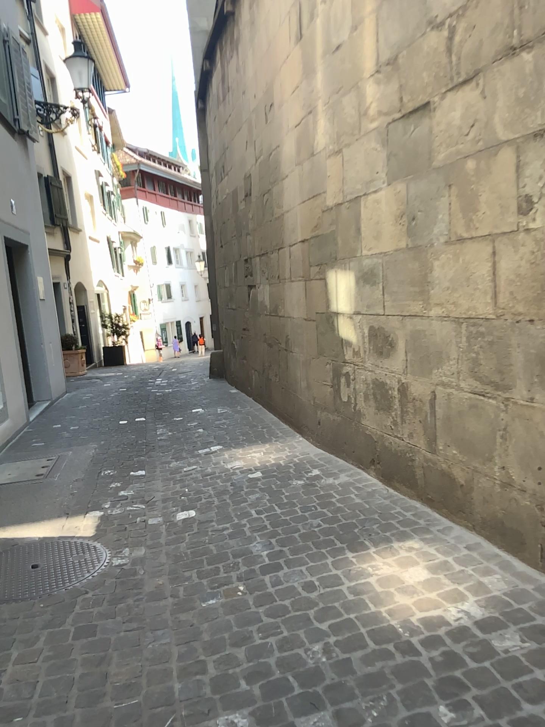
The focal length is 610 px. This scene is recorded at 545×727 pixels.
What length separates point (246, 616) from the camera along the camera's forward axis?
7.81 ft

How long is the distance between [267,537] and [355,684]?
121 centimetres

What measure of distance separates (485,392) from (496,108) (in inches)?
46.4

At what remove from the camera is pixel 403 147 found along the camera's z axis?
3.11 meters

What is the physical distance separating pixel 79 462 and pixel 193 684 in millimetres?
3129

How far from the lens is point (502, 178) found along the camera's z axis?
244cm

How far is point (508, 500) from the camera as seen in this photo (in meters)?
2.59

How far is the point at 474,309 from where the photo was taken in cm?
270

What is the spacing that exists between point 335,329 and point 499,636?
239 centimetres

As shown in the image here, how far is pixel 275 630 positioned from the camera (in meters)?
2.26

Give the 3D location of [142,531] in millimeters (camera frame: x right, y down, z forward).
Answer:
(-734, 945, 3373)

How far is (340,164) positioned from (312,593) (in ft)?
8.46

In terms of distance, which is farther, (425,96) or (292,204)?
(292,204)

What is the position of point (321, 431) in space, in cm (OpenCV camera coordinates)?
(35, 52, 452)

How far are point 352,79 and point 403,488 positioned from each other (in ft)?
7.92

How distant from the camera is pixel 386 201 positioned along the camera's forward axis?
332 cm

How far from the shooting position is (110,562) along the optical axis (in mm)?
3002

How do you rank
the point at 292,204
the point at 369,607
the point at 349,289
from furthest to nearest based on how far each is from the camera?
the point at 292,204 > the point at 349,289 > the point at 369,607

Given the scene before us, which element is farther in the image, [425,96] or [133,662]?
[425,96]

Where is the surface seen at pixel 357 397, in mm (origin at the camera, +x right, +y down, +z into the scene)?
(541, 233, 3895)

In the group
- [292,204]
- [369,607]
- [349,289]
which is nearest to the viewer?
[369,607]

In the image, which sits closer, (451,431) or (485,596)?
(485,596)

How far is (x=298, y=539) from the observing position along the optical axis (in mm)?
3004
